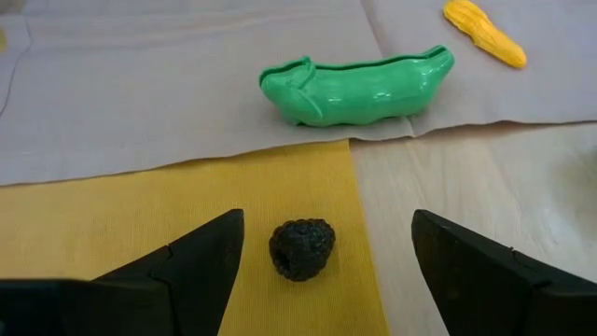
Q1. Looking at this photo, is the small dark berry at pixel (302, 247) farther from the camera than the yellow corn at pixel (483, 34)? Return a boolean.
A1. False

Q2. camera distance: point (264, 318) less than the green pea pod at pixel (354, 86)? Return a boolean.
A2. True

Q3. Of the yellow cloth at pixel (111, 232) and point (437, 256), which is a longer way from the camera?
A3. The yellow cloth at pixel (111, 232), by depth.

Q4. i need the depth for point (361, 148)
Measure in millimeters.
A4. It's 154 millimeters away.

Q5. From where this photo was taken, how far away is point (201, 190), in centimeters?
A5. Around 13.9 centimeters.

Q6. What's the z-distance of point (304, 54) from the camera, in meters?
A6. Somewhere near 0.185 meters.

